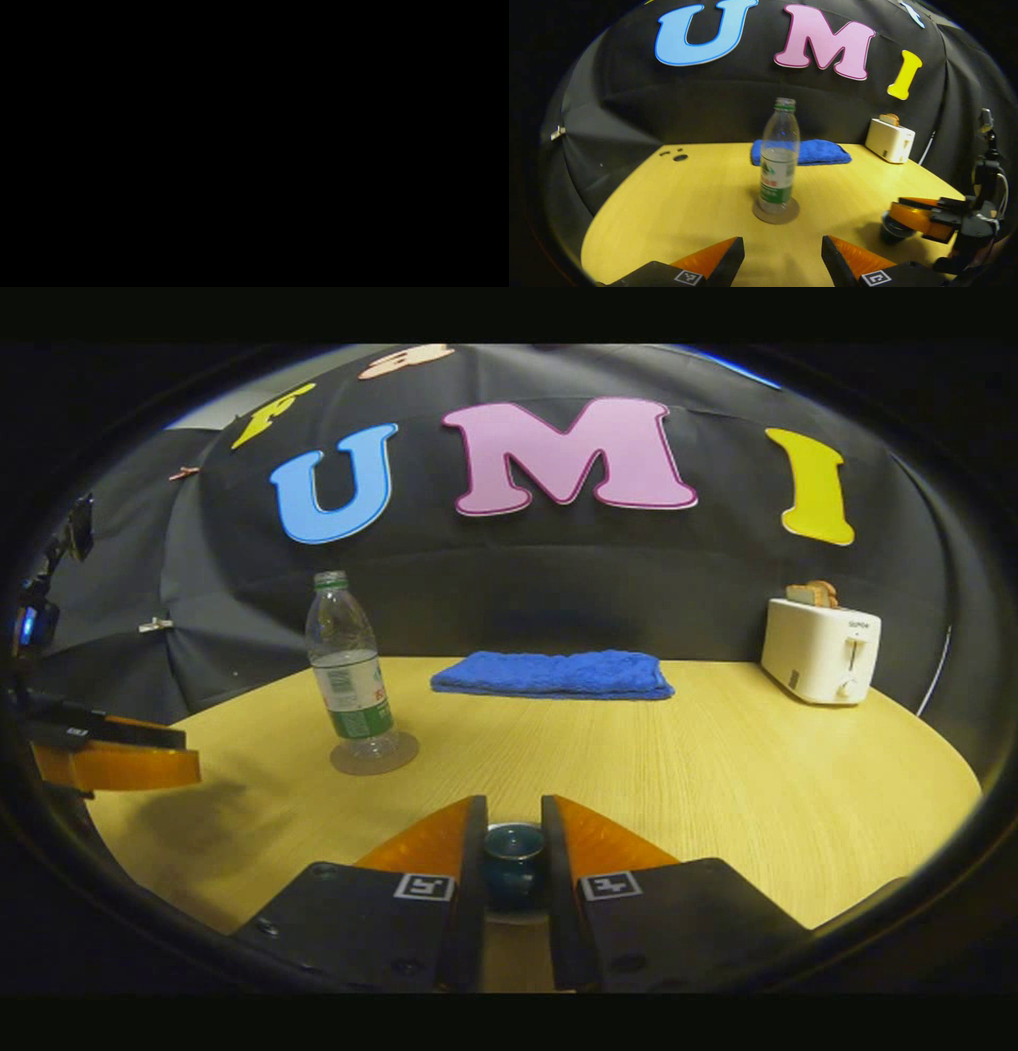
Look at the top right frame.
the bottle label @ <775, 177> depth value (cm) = 26
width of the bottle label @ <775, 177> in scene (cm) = 5
